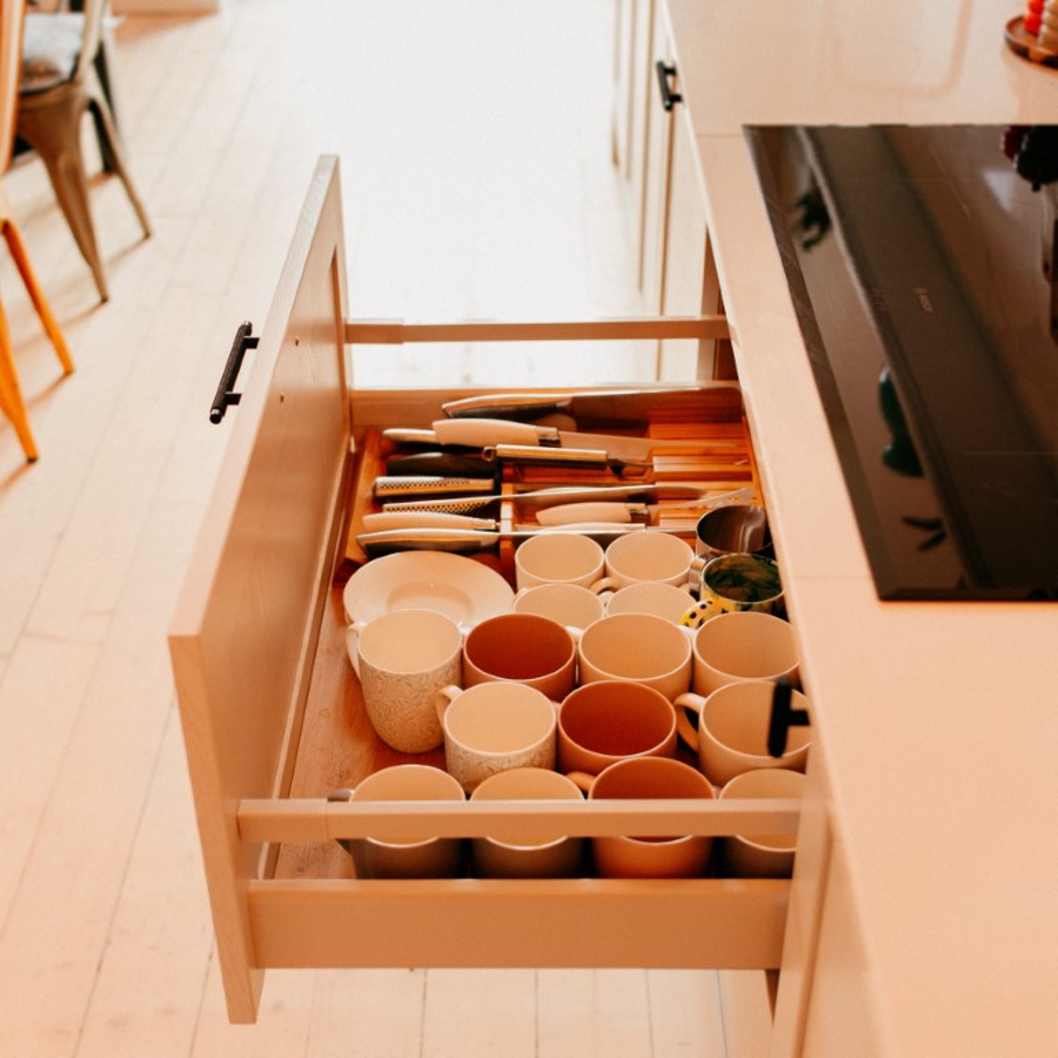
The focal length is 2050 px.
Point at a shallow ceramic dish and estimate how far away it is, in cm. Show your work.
Location: (427, 587)
Opposite edges: (346, 586), (513, 590)
Apparent size = sqrt((513 - 346)^2 + (590 - 586)^2) = 167 px
Real size ≈ 14.7 cm
Depth = focal length * real size / apparent size = 2050 * 14.7 / 167 = 180.4 cm
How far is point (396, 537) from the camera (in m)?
1.819
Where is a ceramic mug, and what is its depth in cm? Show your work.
Location: (405, 674)
Opposite edges: (405, 610), (405, 752)
Apparent size = 752 - 610 = 142 px
Real size ≈ 11.5 cm
Depth = focal length * real size / apparent size = 2050 * 11.5 / 142 = 166.0 cm
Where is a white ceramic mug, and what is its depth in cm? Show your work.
Location: (740, 730)
Opposite edges: (677, 721), (810, 740)
Apparent size = sqrt((810 - 677)^2 + (740 - 721)^2) = 134 px
Real size ≈ 10.5 cm
Depth = focal length * real size / apparent size = 2050 * 10.5 / 134 = 160.6 cm
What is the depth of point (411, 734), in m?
1.651
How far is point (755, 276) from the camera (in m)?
1.658
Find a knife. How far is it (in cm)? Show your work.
Location: (558, 498)
Opposite edges: (376, 495), (751, 492)
Apparent size = sqrt((751 - 376)^2 + (495 - 492)^2) = 375 px
Real size ≈ 34.9 cm
Depth = focal length * real size / apparent size = 2050 * 34.9 / 375 = 190.8 cm
